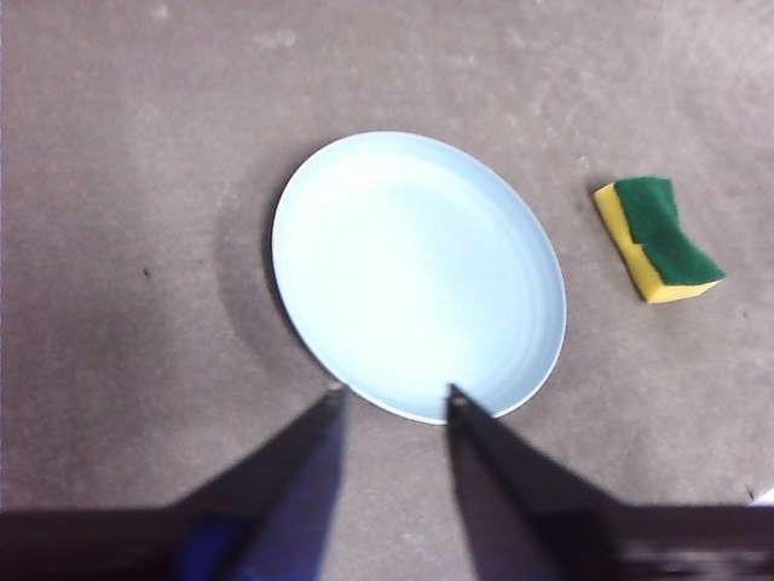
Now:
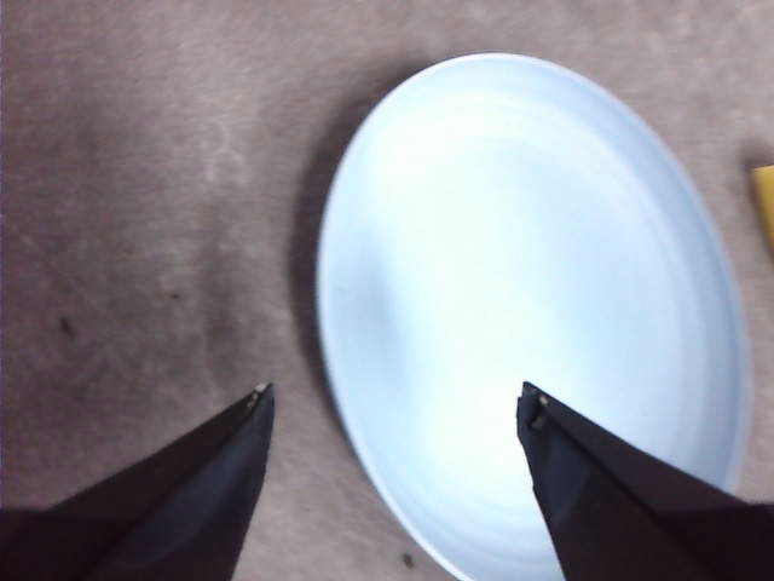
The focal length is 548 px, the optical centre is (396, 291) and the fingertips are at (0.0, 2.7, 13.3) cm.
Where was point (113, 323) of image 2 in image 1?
[169, 272]
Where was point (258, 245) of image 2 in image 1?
[245, 237]
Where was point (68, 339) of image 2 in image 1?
[147, 279]
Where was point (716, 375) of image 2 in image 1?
[550, 316]
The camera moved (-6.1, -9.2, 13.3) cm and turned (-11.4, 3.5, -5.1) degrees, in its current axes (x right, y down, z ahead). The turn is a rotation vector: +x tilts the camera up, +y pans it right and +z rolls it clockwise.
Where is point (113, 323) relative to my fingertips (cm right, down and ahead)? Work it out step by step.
In image 1: (169, 272)
Lens distortion: small
Corrected for the turn = (169, 272) rotated by (11.4, -3.5, 5.1) degrees = (128, 135)
Disparity in y = 135 - 323 = -188 px
Pixels from centre = 135 - 291 = -156 px
Depth = (focal length × move down - pixels from centre × move ahead) / disparity = (548 × (-9.2) - (-156) × 13.3) / (-188) = (-5041.6 - (-2074.8)) / (-188) = -2966.8 / (-188) = 15.8 cm
Right of the camera = (x - centre x) × depth / focal length = (113 - 396) × 15.8 / 548 = -8.2 cm
Down from the camera = (y - centre y) × depth / focal length = (323 - 291) × 15.8 / 548 = 0.9 cm
From the fingertips = (right, down, depth) - fingertips = (-8.2, 0.9, 15.8) - (0.0, 2.7, 13.3) = (-8.2, -1.8, 2.5) cm
If I closed now, would that point be between the fingertips? no
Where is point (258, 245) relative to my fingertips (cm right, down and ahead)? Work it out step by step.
In image 1: (245, 237)
Lens distortion: small
Corrected for the turn = (245, 237) rotated by (11.4, -3.5, 5.1) degrees = (212, 105)
Disparity in y = 105 - 245 = -140 px
Pixels from centre = 105 - 291 = -186 px
Depth = (focal length × move down - pixels from centre × move ahead) / disparity = (548 × (-9.2) - (-186) × 13.3) / (-140) = (-5041.6 - (-2473.8)) / (-140) = -2567.8 / (-140) = 18.3 cm
Right of the camera = (x - centre x) × depth / focal length = (258 - 396) × 18.3 / 548 = -4.6 cm
Down from the camera = (y - centre y) × depth / focal length = (245 - 291) × 18.3 / 548 = -1.5 cm
From the fingertips = (right, down, depth) - fingertips = (-4.6, -1.5, 18.3) - (0.0, 2.7, 13.3) = (-4.6, -4.2, 5.0) cm
If I closed now, would that point be between the fingertips? no
